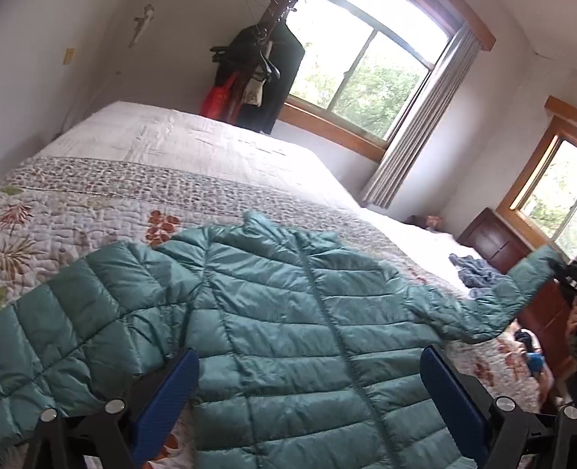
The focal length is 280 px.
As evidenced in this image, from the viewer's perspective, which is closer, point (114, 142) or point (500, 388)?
point (500, 388)

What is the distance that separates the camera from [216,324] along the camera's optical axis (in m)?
0.27

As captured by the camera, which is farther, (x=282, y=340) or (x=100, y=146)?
(x=100, y=146)

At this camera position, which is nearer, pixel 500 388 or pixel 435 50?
pixel 500 388

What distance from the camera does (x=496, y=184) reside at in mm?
2310

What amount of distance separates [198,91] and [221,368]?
186.1 centimetres

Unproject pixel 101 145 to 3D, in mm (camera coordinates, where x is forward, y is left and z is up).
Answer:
(572, 491, 249)

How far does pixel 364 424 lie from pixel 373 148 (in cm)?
242.0

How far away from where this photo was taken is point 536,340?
3.775ft

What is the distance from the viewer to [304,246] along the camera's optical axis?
0.49 m

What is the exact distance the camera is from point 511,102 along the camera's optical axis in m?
2.12

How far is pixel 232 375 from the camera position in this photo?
0.746 feet

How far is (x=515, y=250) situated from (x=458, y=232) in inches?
30.35

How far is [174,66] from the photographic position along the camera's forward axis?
1462 mm

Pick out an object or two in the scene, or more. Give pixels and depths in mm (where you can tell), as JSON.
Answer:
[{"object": "floral bedspread", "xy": [64, 215]}, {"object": "teal quilted puffer jacket", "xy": [301, 344], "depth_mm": 300}]

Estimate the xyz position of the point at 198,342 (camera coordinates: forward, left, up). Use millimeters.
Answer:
(244, 90, -102)

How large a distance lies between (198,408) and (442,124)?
280.5 cm

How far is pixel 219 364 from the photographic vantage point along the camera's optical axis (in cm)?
23.2
